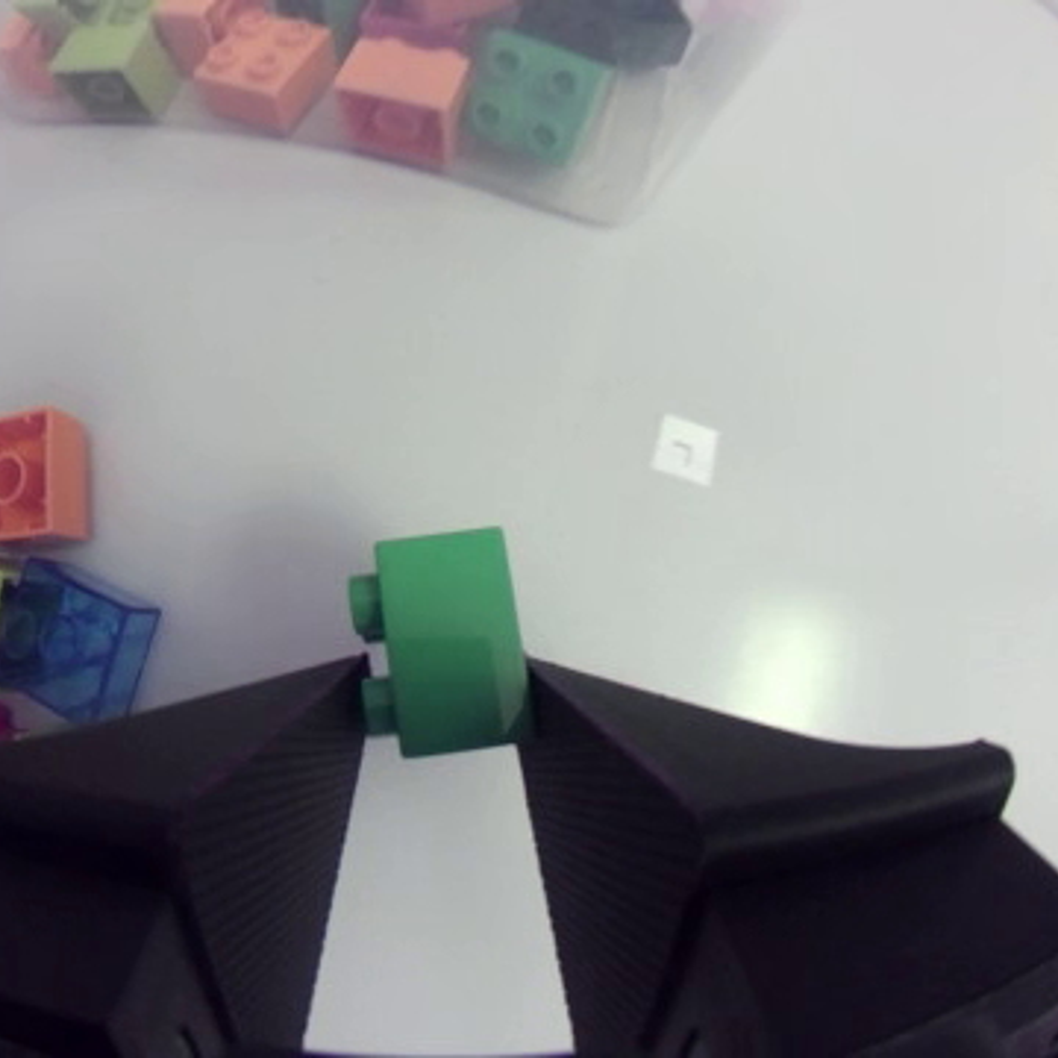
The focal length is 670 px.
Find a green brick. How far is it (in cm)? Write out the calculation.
Pixel: (451, 630)
Opposite edges: (424, 535), (453, 753)
Size in the image = √((453 − 424)² + (753 − 535)²) = 220 px
True size ≈ 3.3 cm
Distance = focal length × true size ÷ size in the image = 670 × 3.3 ÷ 220 = 10.1 cm
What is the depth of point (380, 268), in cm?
17.2
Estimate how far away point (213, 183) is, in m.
0.177
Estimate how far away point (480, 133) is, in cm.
14.9
